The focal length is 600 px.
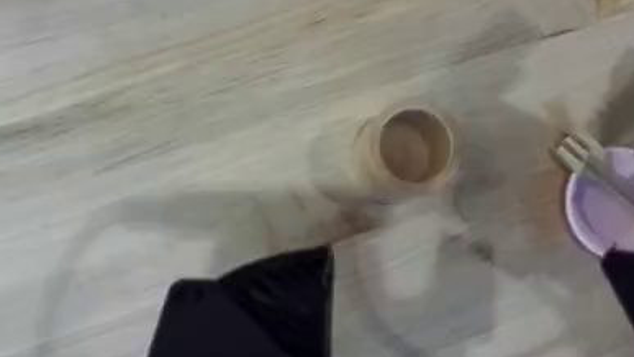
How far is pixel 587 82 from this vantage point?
1.415 ft

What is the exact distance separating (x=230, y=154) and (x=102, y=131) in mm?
82

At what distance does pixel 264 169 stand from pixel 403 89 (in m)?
0.111

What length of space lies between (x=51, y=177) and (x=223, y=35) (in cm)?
14.4

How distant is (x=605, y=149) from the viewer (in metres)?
0.413

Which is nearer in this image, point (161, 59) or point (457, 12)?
point (161, 59)

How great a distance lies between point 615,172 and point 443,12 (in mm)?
164

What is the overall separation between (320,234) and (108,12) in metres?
0.200

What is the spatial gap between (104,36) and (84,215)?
4.58 inches

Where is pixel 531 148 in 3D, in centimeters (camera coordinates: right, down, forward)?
(15.2, -2.1, 42.0)

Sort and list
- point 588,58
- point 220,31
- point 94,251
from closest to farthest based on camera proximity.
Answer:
point 94,251 → point 220,31 → point 588,58

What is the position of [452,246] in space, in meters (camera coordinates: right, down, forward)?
(0.094, 0.047, 0.405)

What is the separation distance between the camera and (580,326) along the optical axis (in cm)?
40.7

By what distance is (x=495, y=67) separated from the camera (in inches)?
16.74

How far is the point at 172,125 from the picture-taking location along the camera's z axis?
15.56 inches

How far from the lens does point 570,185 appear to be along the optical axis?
40.8cm

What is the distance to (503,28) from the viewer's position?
0.429 m

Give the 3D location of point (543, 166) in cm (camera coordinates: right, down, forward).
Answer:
(16.0, -0.9, 42.0)

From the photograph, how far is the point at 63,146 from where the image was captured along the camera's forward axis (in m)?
0.386

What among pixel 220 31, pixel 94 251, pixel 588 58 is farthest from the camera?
pixel 588 58

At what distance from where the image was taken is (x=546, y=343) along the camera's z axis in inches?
15.87

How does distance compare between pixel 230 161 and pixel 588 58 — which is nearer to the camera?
pixel 230 161

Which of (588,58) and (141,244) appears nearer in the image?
(141,244)
